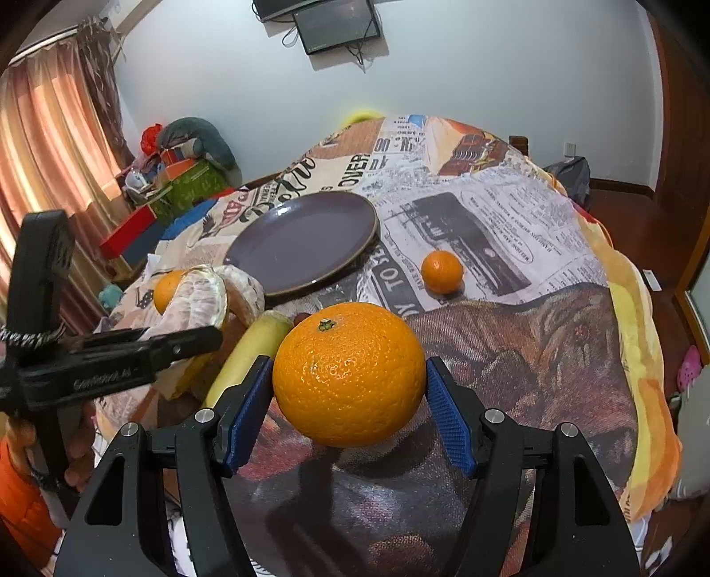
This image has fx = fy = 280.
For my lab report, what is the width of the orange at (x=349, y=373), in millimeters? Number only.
60
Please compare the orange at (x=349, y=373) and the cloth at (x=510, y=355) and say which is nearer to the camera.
orange
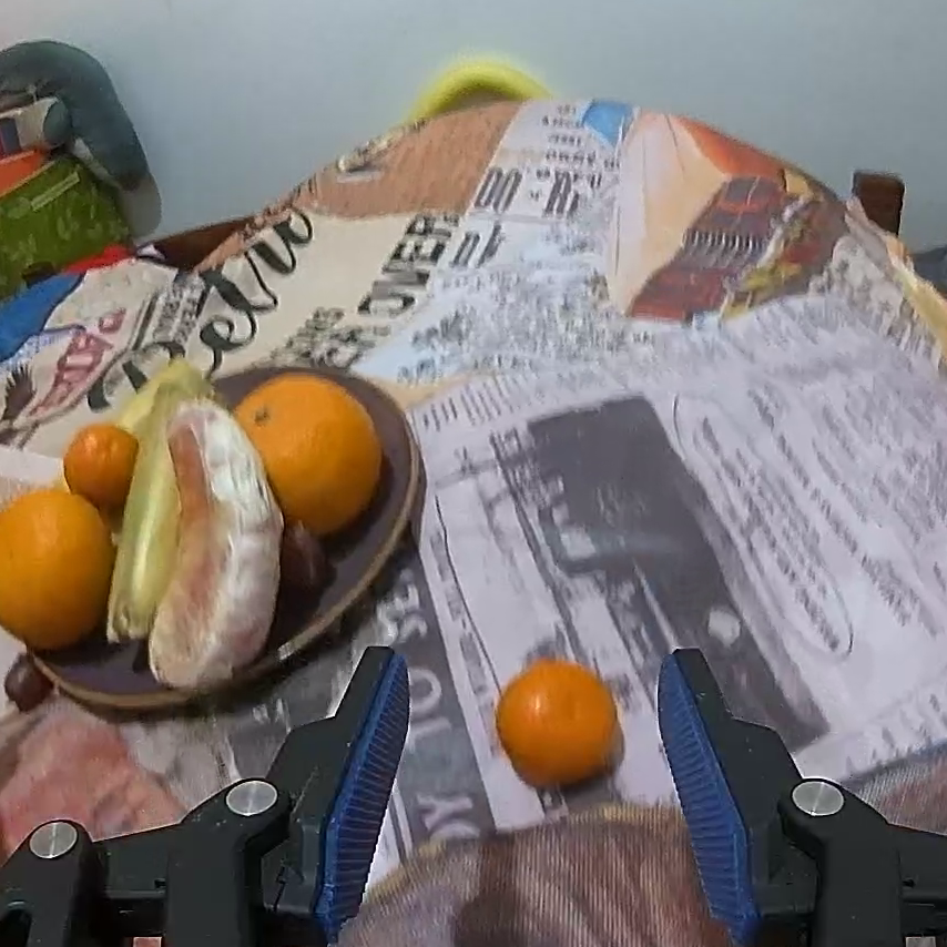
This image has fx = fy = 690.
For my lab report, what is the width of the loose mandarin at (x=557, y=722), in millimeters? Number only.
34
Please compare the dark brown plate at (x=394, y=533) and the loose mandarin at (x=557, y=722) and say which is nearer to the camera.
loose mandarin
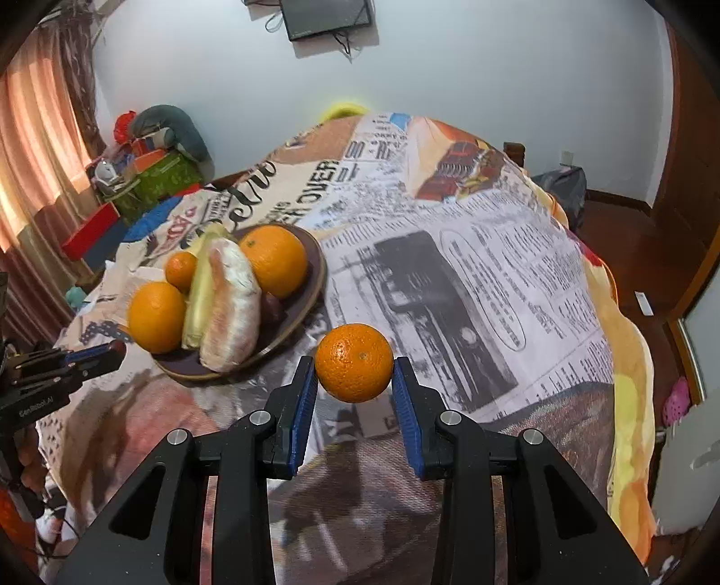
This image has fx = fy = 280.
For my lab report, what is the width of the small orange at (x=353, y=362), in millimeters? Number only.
33
